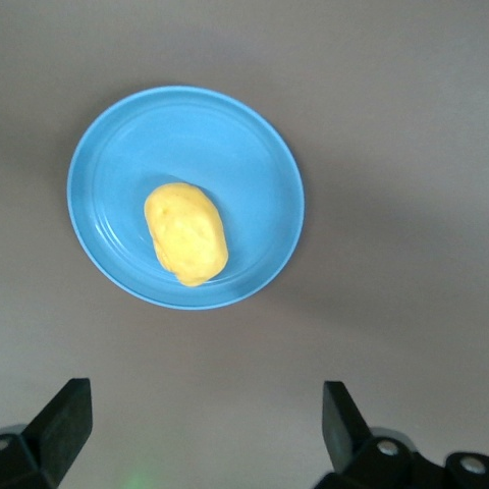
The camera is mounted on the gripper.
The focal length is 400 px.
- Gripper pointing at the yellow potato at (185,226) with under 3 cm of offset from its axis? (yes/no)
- no
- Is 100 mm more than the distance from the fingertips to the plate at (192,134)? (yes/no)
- no
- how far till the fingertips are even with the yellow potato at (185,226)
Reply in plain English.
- Counting only the direction the gripper points, the yellow potato at (185,226) is ahead of the jaw tips by 154 mm.
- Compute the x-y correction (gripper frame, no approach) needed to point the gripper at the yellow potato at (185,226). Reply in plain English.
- Aligning the claw with the yellow potato at (185,226) in the tool frame takes 28 mm left and 58 mm up.
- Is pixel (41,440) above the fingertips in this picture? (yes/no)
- No.
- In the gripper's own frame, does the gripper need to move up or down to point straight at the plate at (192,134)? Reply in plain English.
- For pointing at the plate at (192,134), the required vertical shift in the gripper's frame is up.
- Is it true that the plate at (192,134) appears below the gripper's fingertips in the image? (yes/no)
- No.
